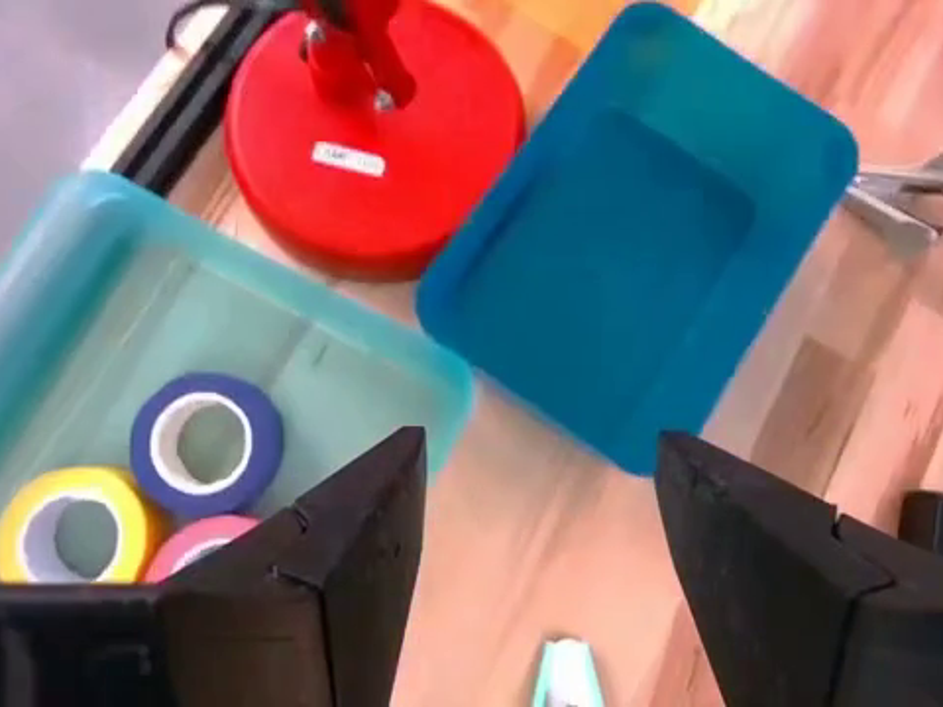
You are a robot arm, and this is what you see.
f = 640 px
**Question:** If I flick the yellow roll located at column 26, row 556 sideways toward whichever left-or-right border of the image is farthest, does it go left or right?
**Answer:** Right

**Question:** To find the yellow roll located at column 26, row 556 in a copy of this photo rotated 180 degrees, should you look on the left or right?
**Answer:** Right

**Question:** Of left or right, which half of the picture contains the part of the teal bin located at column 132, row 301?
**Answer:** Left

